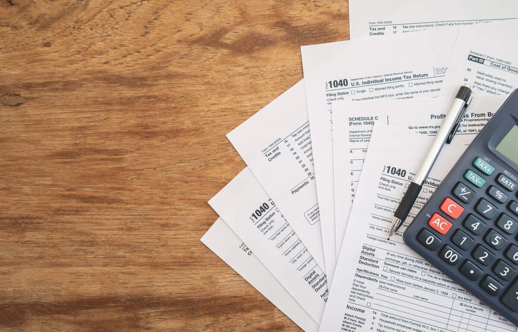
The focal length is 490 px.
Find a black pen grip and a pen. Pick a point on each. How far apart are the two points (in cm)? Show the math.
Black pen grip: at (407, 201), depth ≈ 38.4 cm
Pen: at (433, 153), depth ≈ 38.7 cm
Difference across the image ≈ 4.3 cm
Depth difference = 38.7 - 38.4 = 0.3 cm
Total distance = √(difference across the image² + depth difference²) = √(4.3² + 0.3²) = 4.3 cm
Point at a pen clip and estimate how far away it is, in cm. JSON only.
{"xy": [459, 119], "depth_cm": 38.8}
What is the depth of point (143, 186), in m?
0.414
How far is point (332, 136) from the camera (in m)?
0.407
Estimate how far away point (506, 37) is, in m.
0.398
